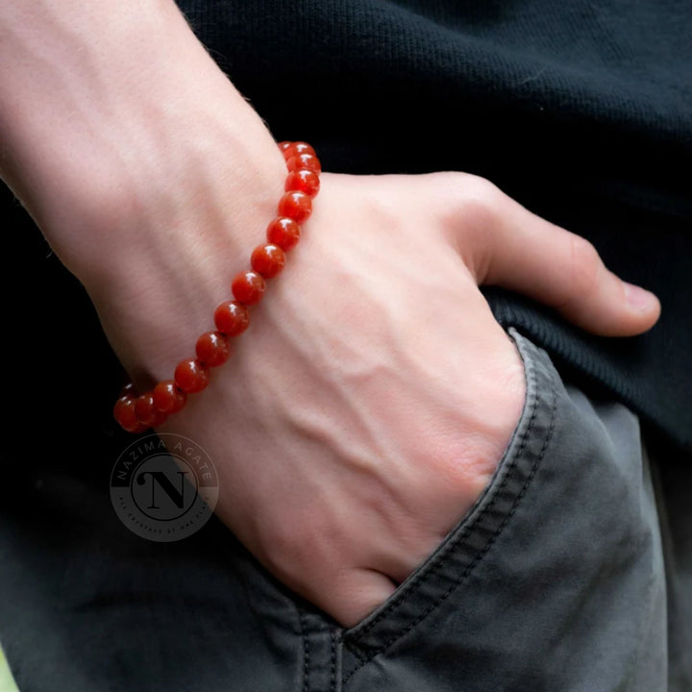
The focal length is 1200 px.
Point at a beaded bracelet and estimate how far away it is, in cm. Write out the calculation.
Pixel: (234, 308)
Endpoints: (142, 430), (318, 159)
Size in the image = sqrt((318 - 142)^2 + (430 - 159)^2) = 323 px
True size: about 7.3 cm
Distance = focal length * true size / size in the image = 1200 * 7.3 / 323 = 27.1 cm
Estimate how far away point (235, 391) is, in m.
0.273
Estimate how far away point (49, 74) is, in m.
0.263
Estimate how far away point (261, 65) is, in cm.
29.7
